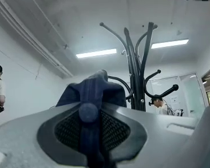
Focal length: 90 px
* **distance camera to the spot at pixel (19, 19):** 0.95 metres.
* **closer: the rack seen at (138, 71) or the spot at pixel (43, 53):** The rack seen at (138, 71).
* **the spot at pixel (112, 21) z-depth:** 2.27 metres.
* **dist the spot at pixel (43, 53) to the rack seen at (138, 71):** 2.73 metres.
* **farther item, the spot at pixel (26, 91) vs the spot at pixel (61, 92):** The spot at pixel (61, 92).
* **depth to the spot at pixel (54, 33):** 2.19 metres.
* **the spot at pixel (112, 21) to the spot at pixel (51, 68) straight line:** 2.86 metres.
